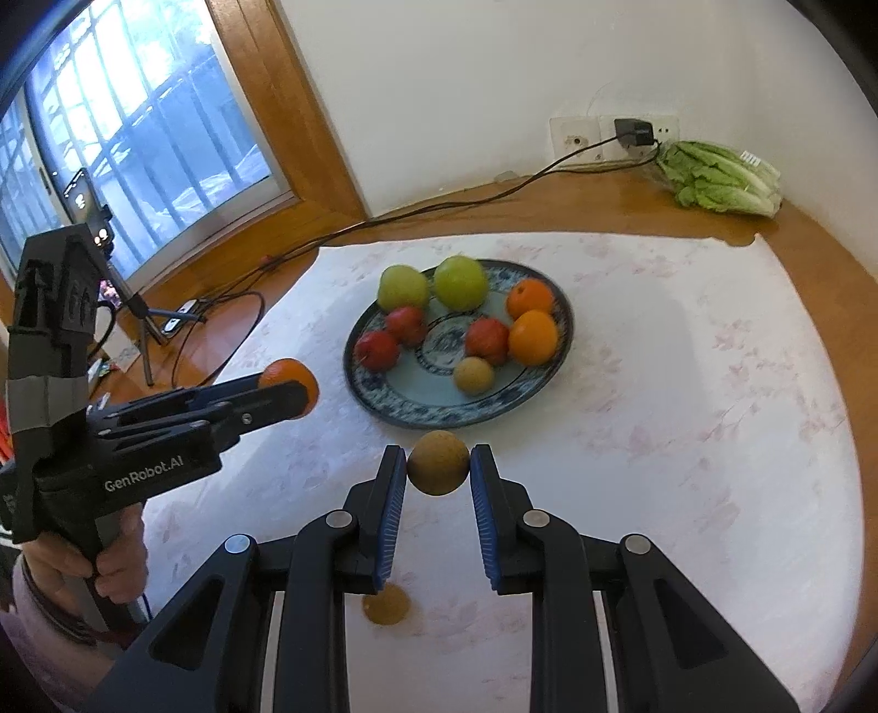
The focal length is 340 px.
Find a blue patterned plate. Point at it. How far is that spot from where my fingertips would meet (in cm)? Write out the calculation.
Where the fingertips would meet: pixel (443, 462), depth ≈ 12.9 cm
Blue patterned plate: pixel (416, 394), depth ≈ 23.5 cm
Ahead = object depth − fingertip depth = 23.5 − 12.9 = 10.6 cm
Right of the fingertips ≈ -1.8 cm
Down from the fingertips ≈ -1.9 cm
Straight-line distance = √(ahead² + right² + down²) = √(10.6² + (-1.8)² + (-1.9)²) = 10.9 cm
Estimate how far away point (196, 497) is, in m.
0.23
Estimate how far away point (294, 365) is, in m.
0.17
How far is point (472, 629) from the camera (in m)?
0.13
